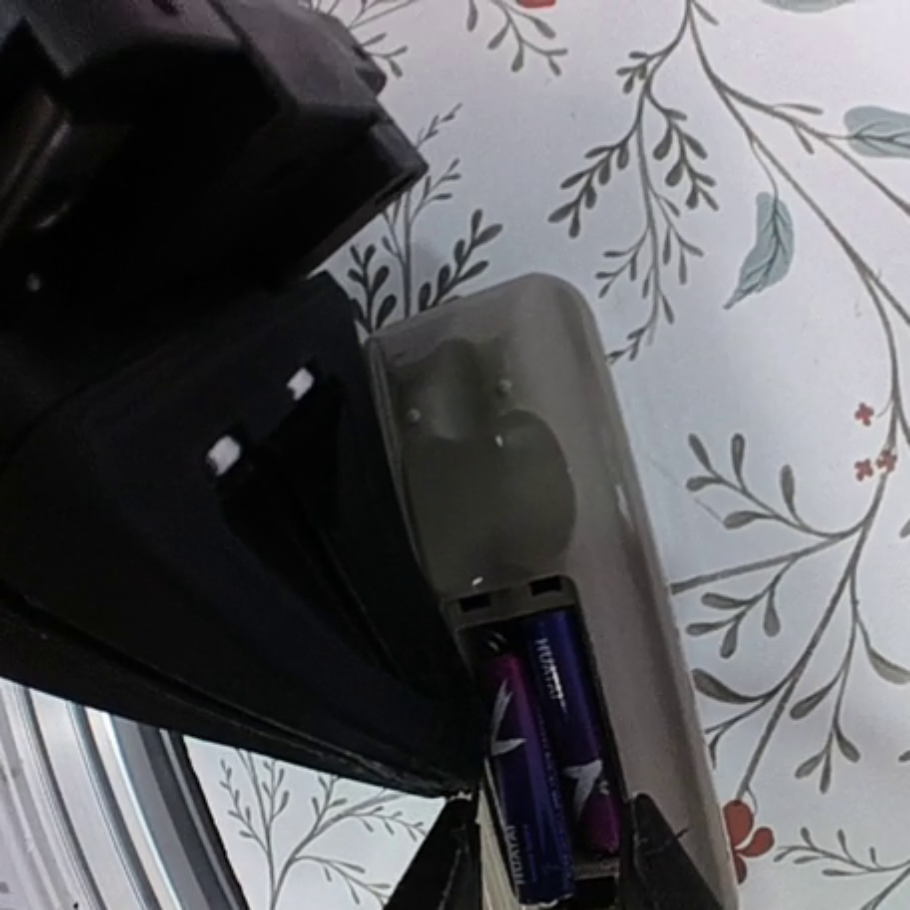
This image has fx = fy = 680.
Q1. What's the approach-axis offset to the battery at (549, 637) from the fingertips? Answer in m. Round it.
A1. Approx. 0.02 m

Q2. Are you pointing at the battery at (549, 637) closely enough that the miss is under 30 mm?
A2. Yes

